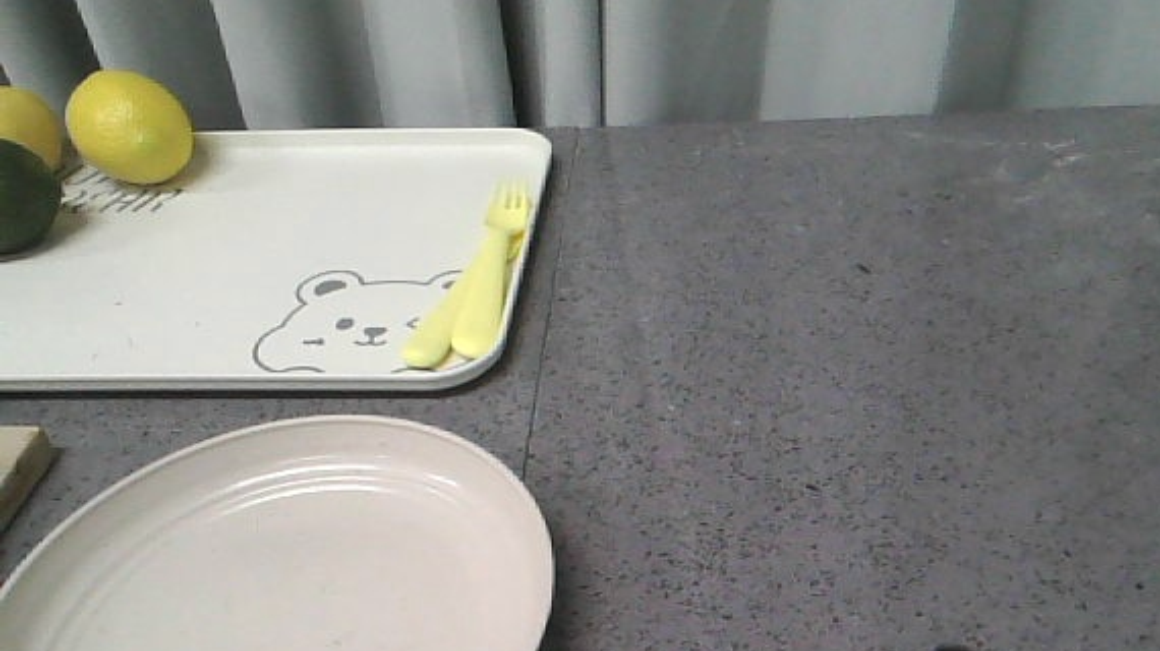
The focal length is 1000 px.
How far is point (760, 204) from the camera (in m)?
0.599
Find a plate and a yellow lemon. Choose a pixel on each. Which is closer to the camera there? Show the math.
Plate: at (287, 554), depth ≈ 39.7 cm
Yellow lemon: at (129, 127), depth ≈ 59.5 cm
Comparison: 39.7 < 59.5
Answer: plate
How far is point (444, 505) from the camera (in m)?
0.405
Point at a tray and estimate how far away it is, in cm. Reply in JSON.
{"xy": [277, 269], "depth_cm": 55.8}
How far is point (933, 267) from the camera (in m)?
0.536
